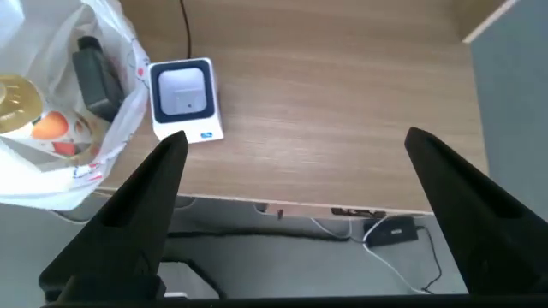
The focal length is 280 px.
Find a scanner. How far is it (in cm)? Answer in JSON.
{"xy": [182, 97], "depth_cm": 40.7}
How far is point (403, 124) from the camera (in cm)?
48.8
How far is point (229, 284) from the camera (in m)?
1.044
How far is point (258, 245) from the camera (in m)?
1.095
